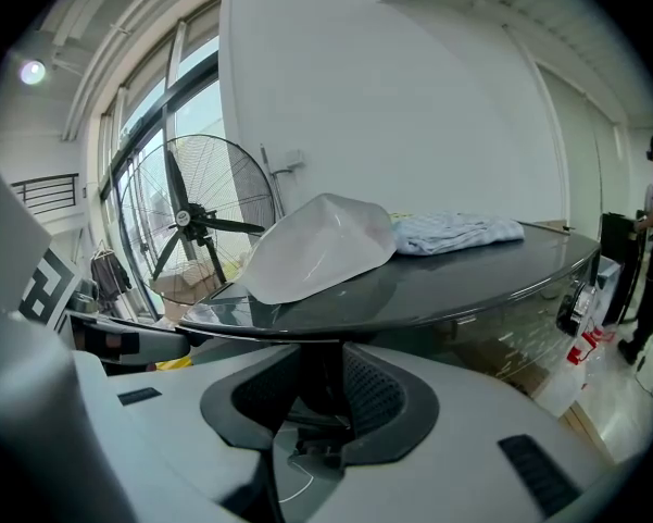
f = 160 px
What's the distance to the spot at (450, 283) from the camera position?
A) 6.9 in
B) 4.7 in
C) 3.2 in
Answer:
B
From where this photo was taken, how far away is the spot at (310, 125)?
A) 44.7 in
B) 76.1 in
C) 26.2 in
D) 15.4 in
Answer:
C
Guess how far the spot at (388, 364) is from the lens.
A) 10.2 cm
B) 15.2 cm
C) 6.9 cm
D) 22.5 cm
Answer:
C
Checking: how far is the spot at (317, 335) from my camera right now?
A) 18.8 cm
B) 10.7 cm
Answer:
B
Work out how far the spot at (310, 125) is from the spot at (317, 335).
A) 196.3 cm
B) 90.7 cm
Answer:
B
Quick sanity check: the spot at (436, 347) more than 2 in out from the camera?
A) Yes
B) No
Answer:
A
